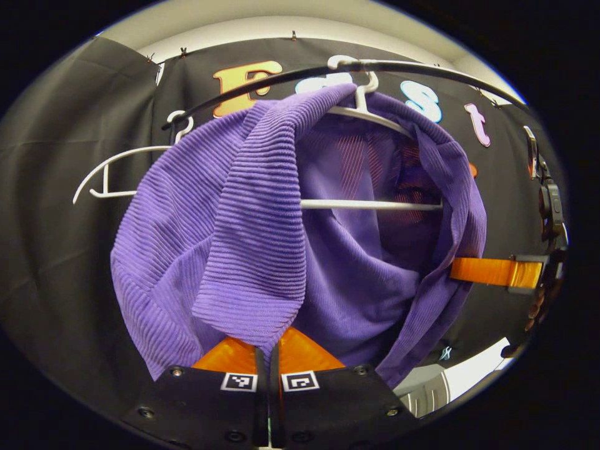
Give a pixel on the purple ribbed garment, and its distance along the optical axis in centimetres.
(244, 231), 10 cm
